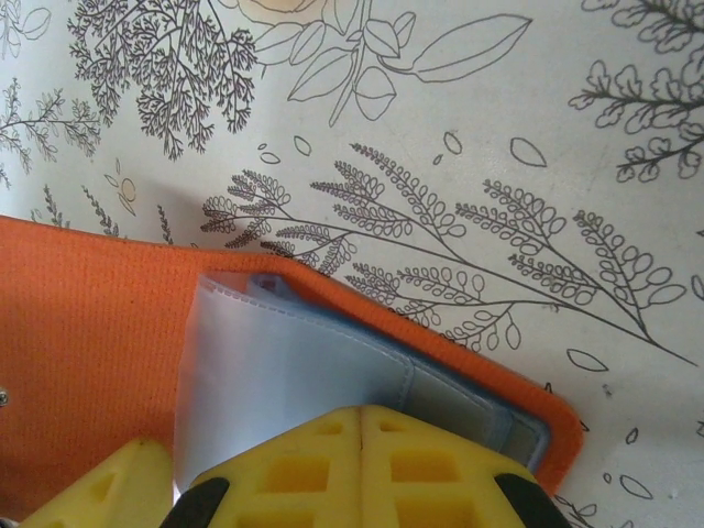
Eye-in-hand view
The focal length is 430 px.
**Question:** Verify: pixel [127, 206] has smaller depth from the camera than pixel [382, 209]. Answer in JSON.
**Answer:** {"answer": false}

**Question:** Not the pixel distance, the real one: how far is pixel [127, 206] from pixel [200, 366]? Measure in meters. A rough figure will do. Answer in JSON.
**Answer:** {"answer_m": 0.07}

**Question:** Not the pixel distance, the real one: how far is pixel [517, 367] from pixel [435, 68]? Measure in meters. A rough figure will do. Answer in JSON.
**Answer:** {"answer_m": 0.06}

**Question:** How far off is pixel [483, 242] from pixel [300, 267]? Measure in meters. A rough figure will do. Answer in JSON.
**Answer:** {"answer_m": 0.04}

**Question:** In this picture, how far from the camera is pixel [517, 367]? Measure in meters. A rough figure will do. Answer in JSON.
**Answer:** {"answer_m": 0.08}

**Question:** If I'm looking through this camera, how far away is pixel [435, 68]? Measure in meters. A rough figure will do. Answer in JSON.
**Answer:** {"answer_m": 0.08}

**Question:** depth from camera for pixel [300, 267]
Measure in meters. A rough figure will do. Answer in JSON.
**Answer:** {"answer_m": 0.10}

